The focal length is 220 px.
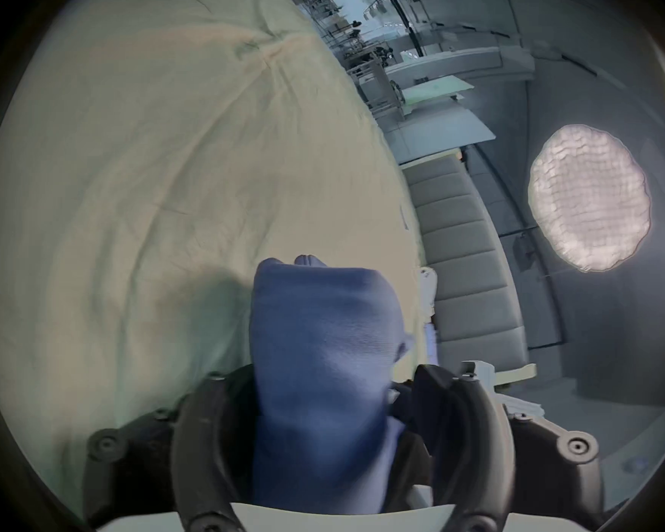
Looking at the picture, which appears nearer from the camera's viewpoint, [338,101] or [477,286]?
[338,101]

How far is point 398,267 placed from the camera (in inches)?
16.78

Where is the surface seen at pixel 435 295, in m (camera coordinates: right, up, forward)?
(0.415, -0.119, 0.806)

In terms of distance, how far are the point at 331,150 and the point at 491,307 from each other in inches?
31.20

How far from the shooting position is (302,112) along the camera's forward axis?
202 millimetres

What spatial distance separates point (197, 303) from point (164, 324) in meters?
0.018

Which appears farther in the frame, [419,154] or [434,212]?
[419,154]

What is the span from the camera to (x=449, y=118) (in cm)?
253.4

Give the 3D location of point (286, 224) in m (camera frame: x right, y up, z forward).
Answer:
(-0.032, 0.028, 0.145)

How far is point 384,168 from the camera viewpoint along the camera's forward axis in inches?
23.16

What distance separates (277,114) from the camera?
160mm

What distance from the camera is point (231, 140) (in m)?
0.110

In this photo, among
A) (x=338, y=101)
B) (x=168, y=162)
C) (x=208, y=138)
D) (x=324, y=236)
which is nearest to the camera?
(x=168, y=162)

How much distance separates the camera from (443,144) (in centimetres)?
232.8

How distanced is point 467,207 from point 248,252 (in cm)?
103.3

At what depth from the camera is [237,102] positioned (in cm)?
11.6

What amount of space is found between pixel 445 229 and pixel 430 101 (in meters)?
3.766

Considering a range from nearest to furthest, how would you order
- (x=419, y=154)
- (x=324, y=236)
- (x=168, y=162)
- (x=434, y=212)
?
(x=168, y=162)
(x=324, y=236)
(x=434, y=212)
(x=419, y=154)

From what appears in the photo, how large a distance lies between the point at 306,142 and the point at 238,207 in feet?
0.427

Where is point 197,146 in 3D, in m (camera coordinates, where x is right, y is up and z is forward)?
(-0.071, 0.062, 0.088)

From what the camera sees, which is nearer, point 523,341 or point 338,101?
point 338,101

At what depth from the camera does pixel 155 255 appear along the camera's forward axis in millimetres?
65

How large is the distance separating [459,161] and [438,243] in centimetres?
54.5
